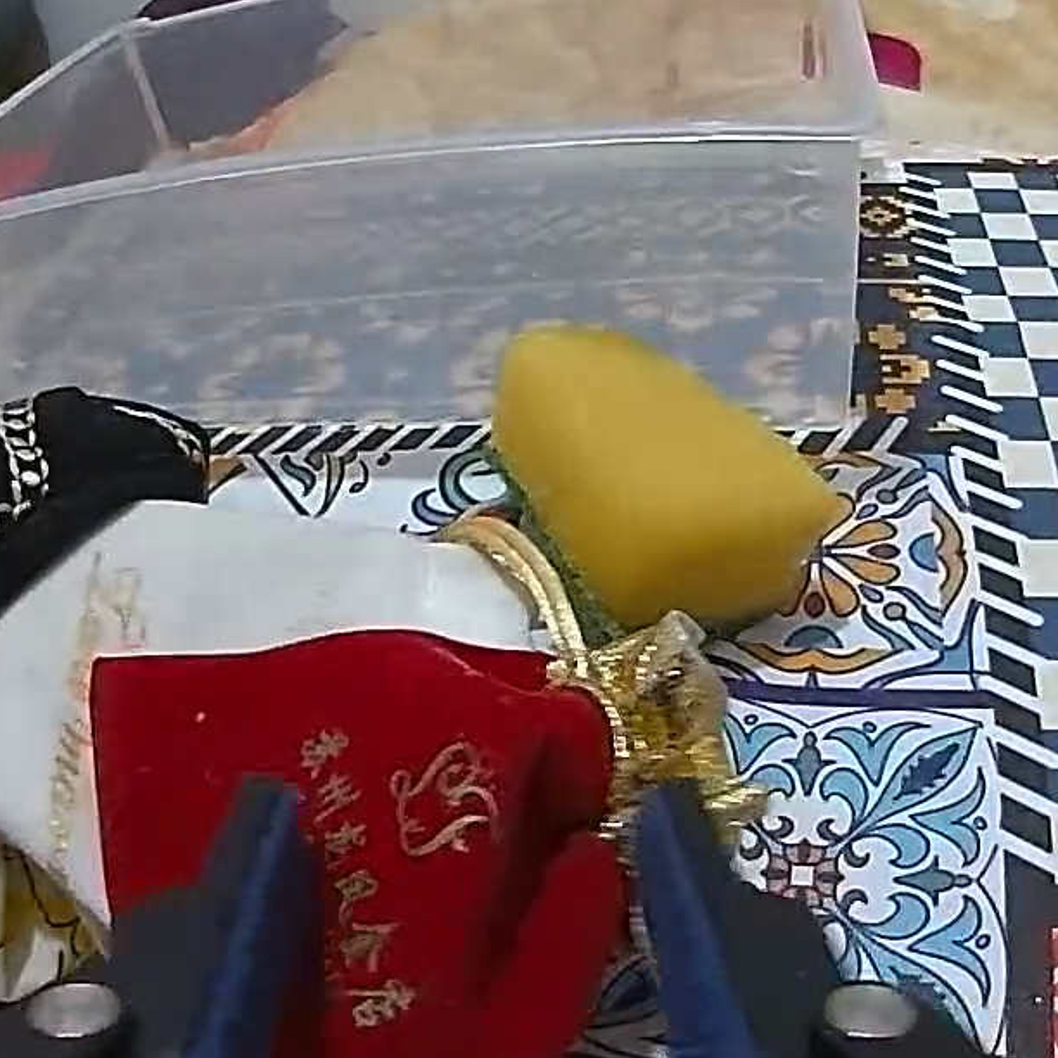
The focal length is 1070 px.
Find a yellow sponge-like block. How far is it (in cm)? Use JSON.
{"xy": [649, 478], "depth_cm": 17.2}
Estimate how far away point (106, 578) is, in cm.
16.2
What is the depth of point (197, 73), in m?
0.358
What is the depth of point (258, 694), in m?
0.130
